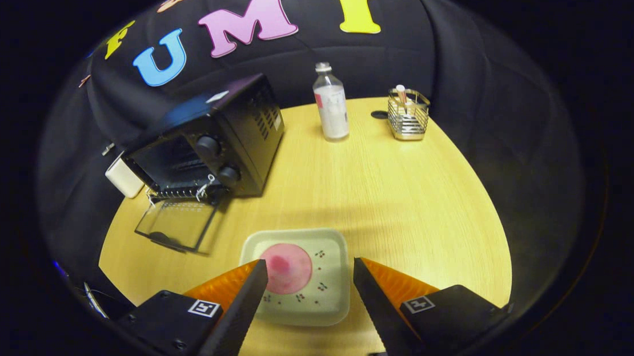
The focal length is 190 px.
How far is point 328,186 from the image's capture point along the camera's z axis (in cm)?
31.7

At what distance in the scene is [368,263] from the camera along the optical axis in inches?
4.97

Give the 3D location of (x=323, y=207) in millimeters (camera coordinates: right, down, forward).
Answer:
(10, 52, 286)

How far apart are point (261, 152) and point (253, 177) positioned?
6.1cm

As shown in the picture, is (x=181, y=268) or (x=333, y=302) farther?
(x=181, y=268)

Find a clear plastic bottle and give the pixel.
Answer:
(330,103)

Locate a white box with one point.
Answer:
(124, 177)

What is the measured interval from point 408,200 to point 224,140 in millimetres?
286

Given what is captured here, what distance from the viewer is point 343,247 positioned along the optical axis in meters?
0.223

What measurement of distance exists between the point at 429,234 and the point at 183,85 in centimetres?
96.0

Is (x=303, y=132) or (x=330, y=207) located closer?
(x=330, y=207)

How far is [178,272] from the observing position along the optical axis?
0.746 ft

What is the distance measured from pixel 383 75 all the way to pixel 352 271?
0.781 meters

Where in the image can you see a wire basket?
[408,113]

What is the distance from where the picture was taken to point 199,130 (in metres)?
0.210

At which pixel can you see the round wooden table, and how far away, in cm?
[393,191], 27.9 cm

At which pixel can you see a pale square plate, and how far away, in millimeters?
(330, 249), 230 millimeters

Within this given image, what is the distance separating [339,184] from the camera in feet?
1.033

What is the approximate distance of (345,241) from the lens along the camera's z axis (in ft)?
0.749

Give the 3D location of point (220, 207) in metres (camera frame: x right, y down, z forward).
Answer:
(-0.191, 0.065, 0.331)

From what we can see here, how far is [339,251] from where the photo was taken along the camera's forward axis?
225 mm

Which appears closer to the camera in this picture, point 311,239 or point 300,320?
point 300,320

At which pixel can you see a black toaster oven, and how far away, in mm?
(211,140), 223 mm
